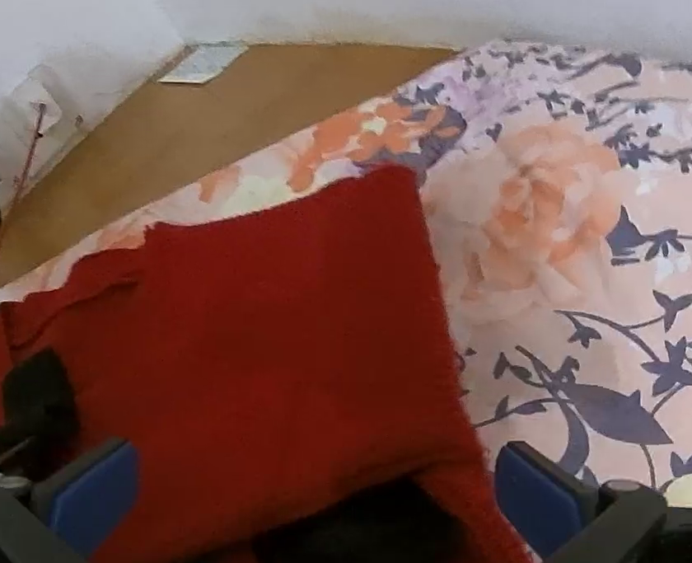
The z-distance from the camera to pixel <614, 161> is 27 cm.
Along the camera's viewing axis, pixel <261, 11> is 54 cm out.
Pixel <451, 286> sits 28 cm from the camera.
Measured point to point, pixel <261, 11> and pixel <416, 23> are 18 cm apart.
The distance from the camera to pixel <416, 23> is 44 cm.
Along the camera's viewing axis, pixel <633, 78> is 30 cm out.
The estimated depth of pixel <644, 57> from the camera is 32 cm.
The distance between the camera and pixel <204, 246> comes out to 35 cm.
